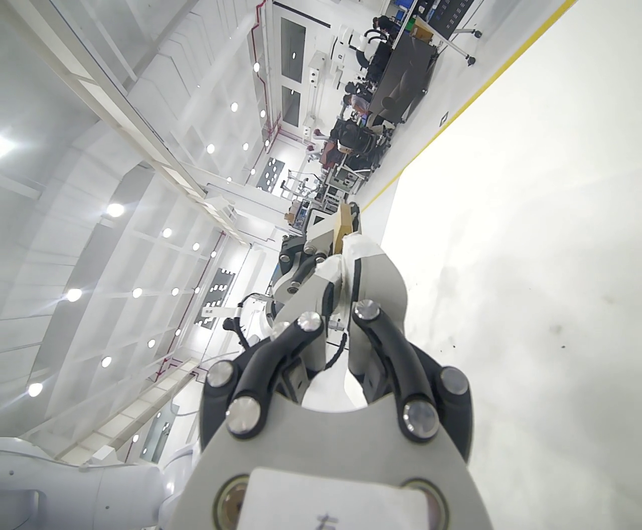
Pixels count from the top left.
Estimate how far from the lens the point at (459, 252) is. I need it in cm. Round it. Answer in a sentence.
The distance between the lens and the point at (459, 252) is 32cm.
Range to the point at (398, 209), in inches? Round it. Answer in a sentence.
Looking through the camera, the point at (398, 209) is about 24in away.
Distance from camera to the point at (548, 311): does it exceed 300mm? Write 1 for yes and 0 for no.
0
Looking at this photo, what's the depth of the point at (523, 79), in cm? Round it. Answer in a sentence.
The estimated depth of the point at (523, 79) from the camera is 30cm.
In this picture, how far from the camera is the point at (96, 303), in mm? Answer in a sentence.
The point at (96, 303) has a depth from the camera of 3204mm.
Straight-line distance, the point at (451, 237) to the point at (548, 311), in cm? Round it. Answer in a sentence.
In the real scene, the point at (451, 237) and the point at (548, 311) are separated by 18cm, point to point.
